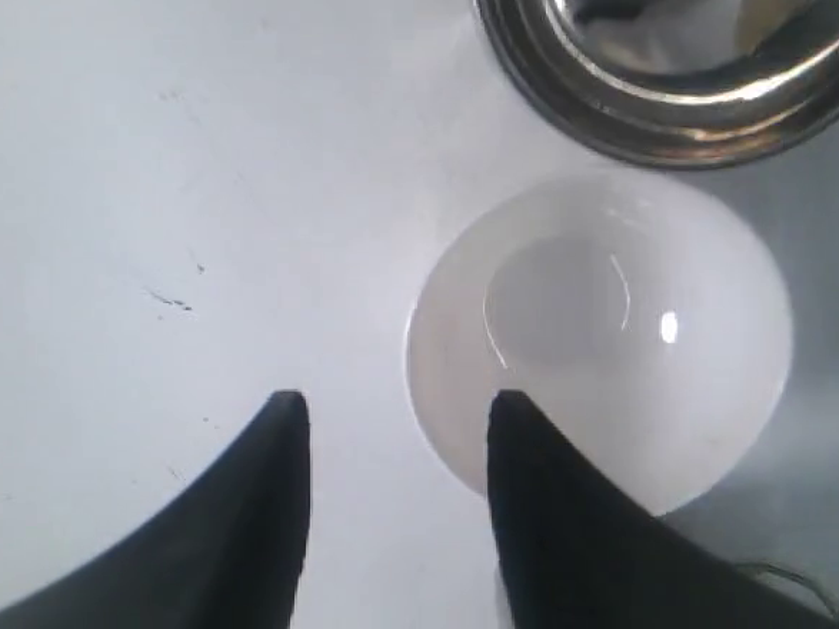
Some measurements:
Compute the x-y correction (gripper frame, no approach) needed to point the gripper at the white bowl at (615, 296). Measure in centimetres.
8.5 centimetres to the right; 3.8 centimetres down.
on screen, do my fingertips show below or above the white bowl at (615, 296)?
Below.
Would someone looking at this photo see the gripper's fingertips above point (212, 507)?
Yes.
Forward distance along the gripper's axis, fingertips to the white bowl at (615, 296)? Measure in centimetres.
14.5 centimetres.
